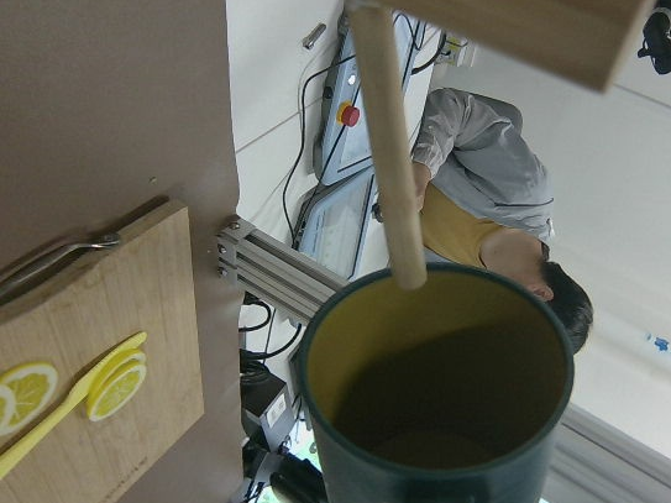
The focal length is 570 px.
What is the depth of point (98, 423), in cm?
49.8
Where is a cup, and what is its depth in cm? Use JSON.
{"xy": [438, 408], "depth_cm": 21.5}
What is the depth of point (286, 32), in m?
0.68
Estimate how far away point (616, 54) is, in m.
0.09
